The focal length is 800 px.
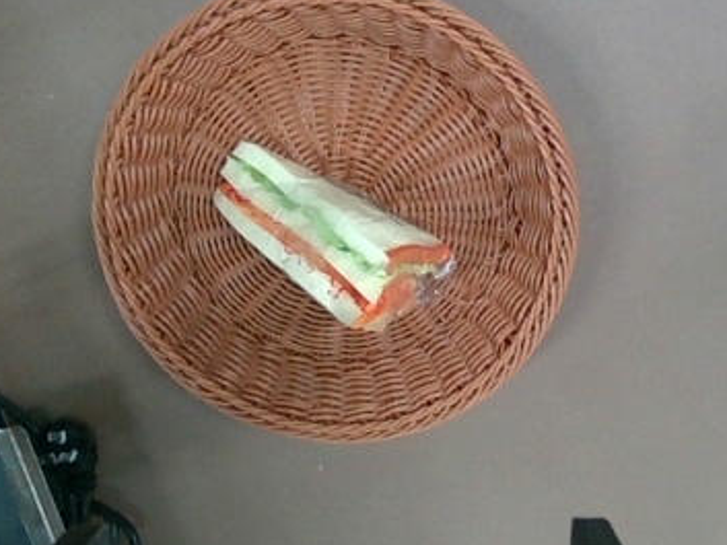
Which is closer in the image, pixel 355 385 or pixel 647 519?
pixel 355 385

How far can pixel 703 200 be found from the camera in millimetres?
513

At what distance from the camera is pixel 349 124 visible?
0.51 metres

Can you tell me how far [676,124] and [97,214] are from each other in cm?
36.7

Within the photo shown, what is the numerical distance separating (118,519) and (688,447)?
41.9 centimetres

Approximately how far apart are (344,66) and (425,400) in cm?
22.1

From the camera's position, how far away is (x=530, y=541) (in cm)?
60.4

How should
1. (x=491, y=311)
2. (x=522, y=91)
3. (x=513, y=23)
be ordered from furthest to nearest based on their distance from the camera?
(x=491, y=311), (x=513, y=23), (x=522, y=91)

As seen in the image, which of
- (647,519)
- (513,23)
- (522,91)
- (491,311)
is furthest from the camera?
(647,519)

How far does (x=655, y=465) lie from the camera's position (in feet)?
1.89

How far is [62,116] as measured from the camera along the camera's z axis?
536 millimetres

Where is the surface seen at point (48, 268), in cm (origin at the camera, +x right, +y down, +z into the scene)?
(-21.2, -0.4, 57.0)

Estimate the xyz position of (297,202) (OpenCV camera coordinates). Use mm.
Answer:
(-37, -41, 465)

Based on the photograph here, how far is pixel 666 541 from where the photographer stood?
0.59 metres

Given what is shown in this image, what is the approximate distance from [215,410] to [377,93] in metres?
0.26

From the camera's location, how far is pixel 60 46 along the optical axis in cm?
52.2

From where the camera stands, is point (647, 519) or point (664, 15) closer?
point (664, 15)

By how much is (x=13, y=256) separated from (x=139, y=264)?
0.11m

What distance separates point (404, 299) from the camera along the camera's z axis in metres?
0.44

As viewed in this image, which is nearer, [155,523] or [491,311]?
[491,311]

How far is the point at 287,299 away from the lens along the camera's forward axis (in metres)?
0.55

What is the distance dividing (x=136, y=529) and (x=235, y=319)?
0.19 m

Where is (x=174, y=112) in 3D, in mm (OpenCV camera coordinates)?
(-115, -99, 499)
